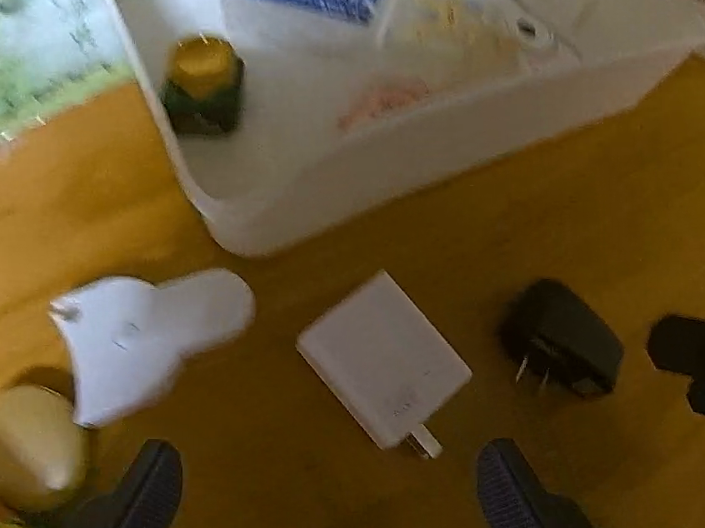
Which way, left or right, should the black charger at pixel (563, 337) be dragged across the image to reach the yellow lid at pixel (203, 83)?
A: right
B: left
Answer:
B
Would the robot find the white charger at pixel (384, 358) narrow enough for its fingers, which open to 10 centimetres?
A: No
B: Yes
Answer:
B
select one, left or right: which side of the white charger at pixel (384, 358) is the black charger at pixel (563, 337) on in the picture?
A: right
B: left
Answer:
A
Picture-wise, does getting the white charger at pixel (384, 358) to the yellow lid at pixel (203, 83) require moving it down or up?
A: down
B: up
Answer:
B
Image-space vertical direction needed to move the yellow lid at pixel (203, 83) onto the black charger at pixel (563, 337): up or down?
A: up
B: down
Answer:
B
